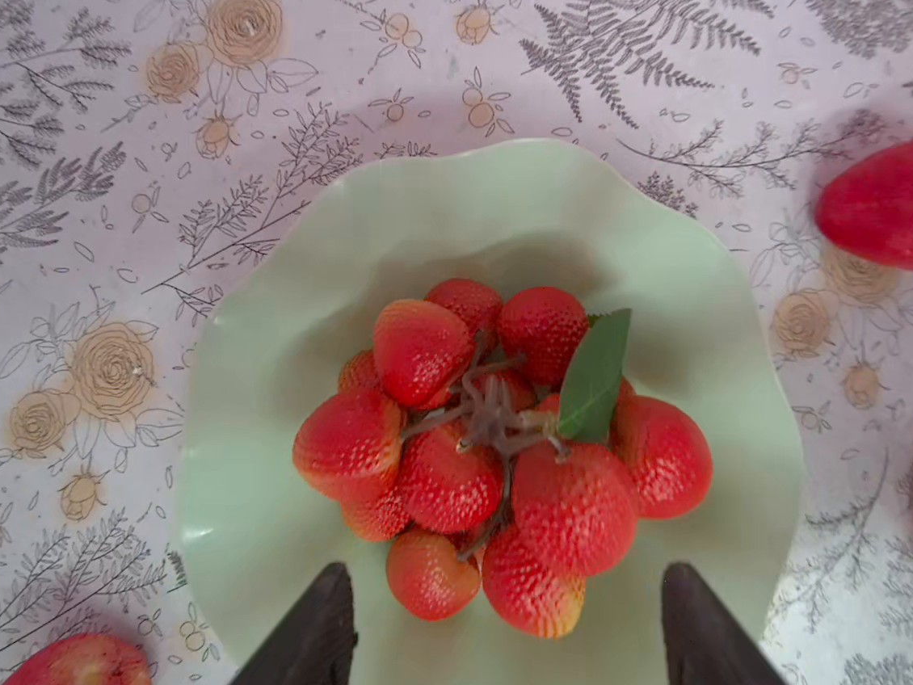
Would the fingertips go beyond being level with the fruit bowl seen at [520, 212] if the gripper moved 2.6 inches the way it points? True or false? -> false
If the gripper moved straight forward, would it pass the fruit bowl seen at [520, 212] at a distance of more than 0.9 inches? True or false? -> false
